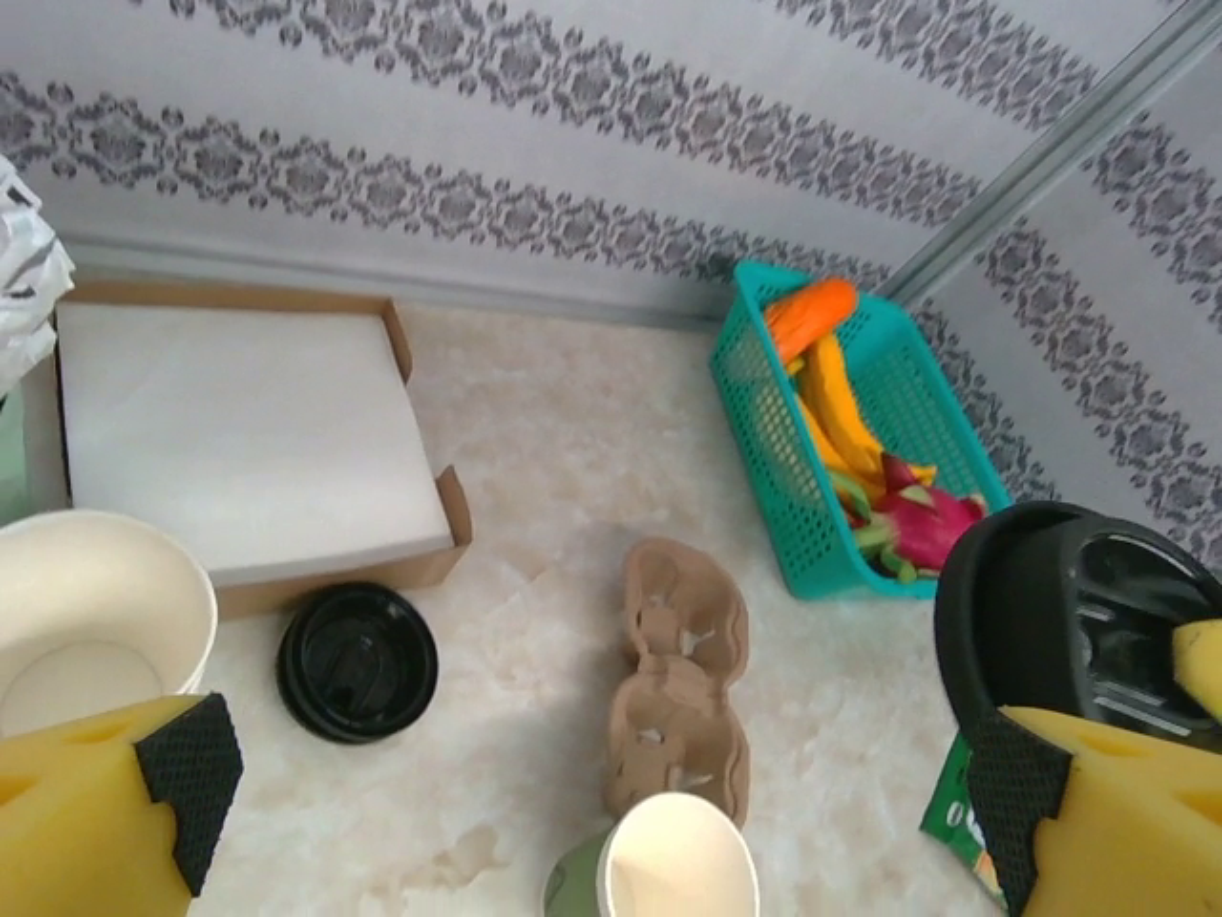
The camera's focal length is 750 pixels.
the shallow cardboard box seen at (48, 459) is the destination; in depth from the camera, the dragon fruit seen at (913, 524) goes closer
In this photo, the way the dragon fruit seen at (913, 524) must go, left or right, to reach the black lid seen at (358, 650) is left.
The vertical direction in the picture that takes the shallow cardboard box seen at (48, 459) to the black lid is down.
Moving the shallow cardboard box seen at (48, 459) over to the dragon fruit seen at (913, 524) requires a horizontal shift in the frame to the right.
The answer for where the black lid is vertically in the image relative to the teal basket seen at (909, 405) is down.
